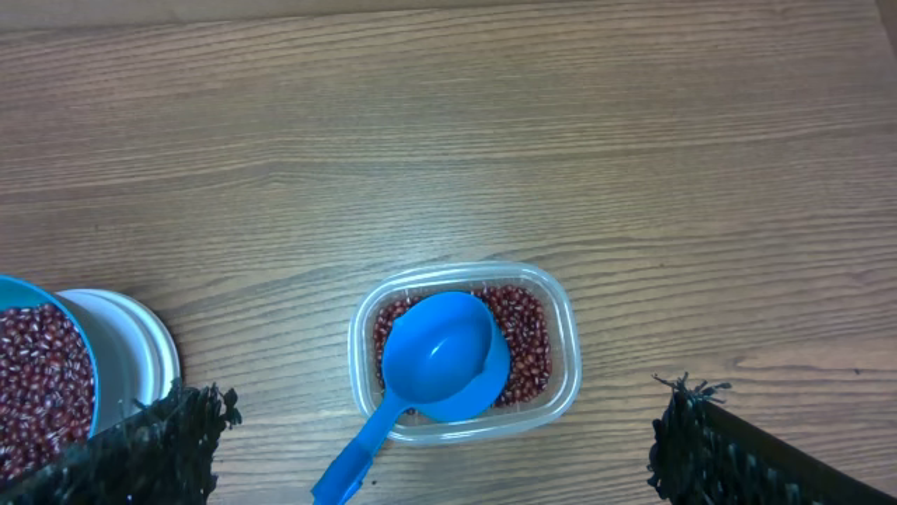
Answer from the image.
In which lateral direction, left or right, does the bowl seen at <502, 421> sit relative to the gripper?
right

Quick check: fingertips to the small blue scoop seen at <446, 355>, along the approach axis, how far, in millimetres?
157 mm

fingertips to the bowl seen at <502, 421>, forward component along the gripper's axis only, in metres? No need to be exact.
0.16 m

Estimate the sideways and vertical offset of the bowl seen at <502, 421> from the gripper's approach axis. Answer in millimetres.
39 mm right, then 165 mm down

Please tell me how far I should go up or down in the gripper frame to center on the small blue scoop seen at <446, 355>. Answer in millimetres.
105 mm down

